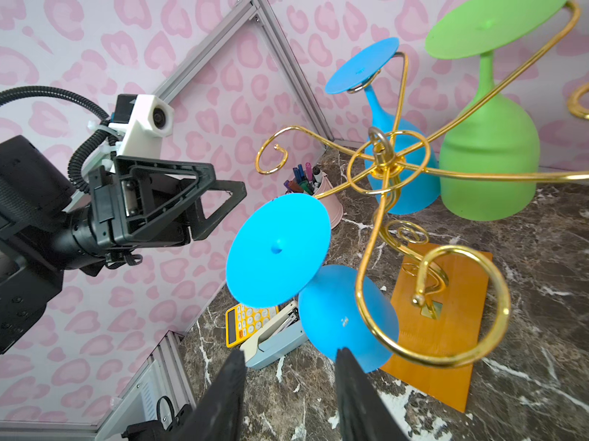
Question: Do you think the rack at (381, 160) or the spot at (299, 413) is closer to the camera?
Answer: It looks like the rack at (381, 160) is nearer.

